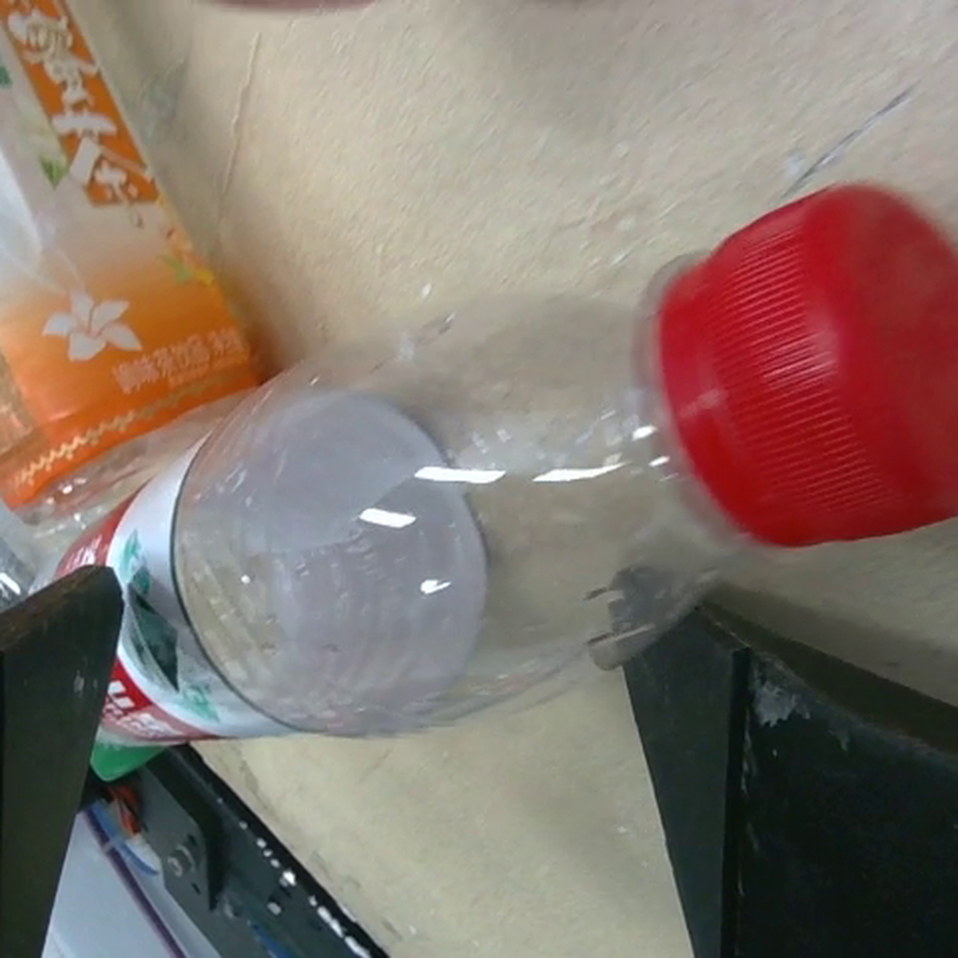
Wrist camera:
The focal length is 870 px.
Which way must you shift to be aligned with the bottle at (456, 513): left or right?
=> right
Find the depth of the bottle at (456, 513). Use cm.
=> 10.4 centimetres
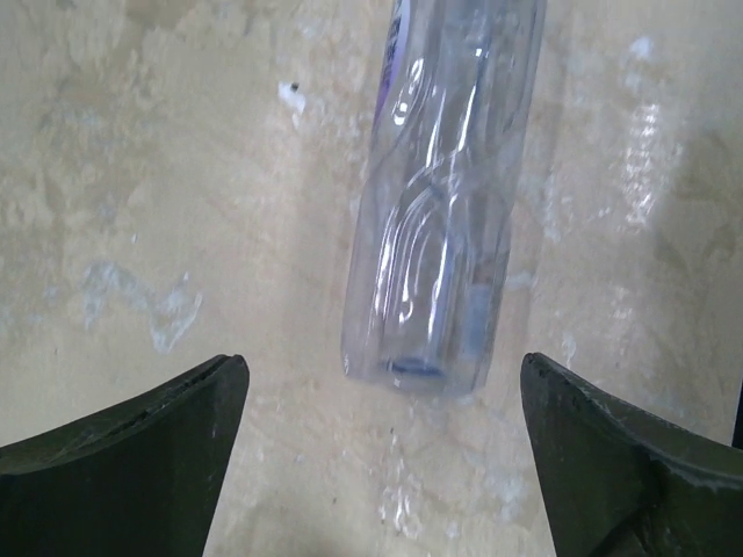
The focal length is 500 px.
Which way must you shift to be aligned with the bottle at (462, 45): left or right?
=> right
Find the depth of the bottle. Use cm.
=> 21.4 centimetres
